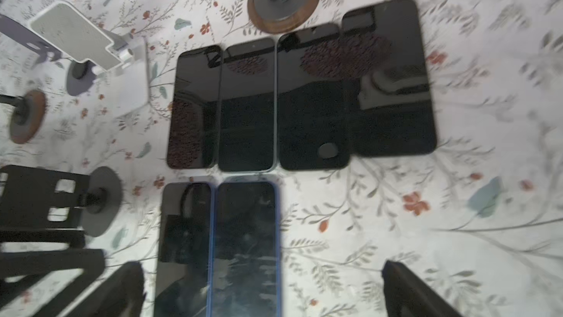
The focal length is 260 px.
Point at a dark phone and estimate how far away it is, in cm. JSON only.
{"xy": [194, 128], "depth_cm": 31.5}
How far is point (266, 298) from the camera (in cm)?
23.6
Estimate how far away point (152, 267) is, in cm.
29.9
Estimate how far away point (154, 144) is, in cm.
34.1
